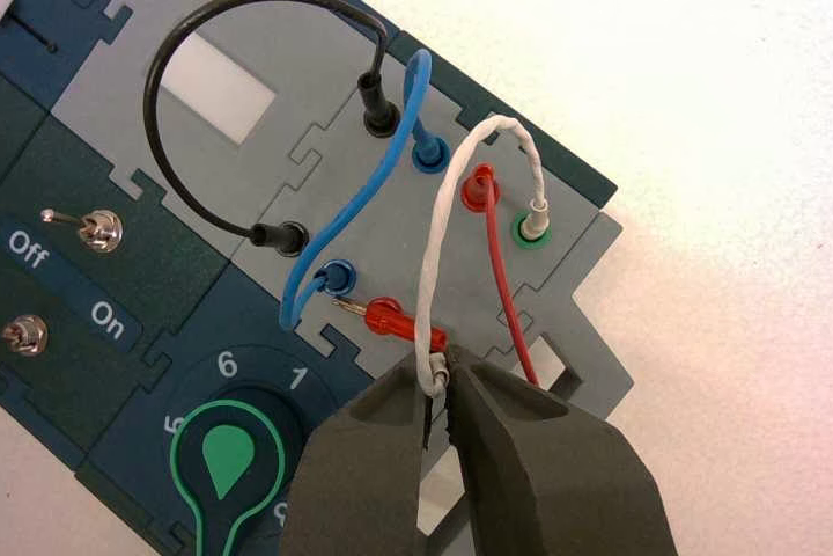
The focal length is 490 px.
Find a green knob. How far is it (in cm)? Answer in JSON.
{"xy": [226, 458], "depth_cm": 16.8}
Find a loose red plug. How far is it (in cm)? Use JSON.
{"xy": [383, 316], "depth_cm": 17.4}
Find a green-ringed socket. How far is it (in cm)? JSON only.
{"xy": [531, 243], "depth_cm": 17.7}
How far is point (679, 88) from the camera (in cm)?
25.3
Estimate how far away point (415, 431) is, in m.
0.08
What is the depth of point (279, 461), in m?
0.17
